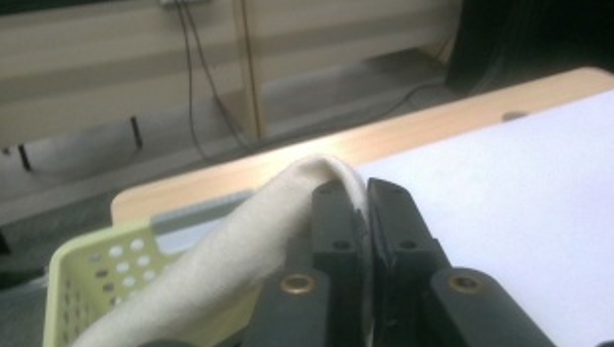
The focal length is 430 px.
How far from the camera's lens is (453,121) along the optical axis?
23.89 inches

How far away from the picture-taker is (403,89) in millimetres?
2019

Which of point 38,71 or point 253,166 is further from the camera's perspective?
point 38,71

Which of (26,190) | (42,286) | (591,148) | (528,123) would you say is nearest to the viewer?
(591,148)

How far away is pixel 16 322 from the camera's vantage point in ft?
3.443

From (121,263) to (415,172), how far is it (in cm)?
31.6

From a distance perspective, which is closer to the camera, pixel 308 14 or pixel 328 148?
pixel 328 148

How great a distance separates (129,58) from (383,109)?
3.434 feet

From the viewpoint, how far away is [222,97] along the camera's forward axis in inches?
68.01

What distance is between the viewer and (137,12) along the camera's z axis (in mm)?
1250

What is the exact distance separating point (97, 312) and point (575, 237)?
16.60 inches

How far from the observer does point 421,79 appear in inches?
82.57

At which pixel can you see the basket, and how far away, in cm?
(89,278), 30.8 cm

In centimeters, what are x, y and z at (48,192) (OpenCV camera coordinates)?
(-86.7, 6.4, 144.8)

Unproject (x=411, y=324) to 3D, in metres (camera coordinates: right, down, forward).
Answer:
(0.020, 0.028, 0.079)

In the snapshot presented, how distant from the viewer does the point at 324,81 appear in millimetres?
2087

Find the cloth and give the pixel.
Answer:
[224,257]

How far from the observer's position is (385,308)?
0.260 feet

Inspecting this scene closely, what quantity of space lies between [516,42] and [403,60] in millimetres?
833
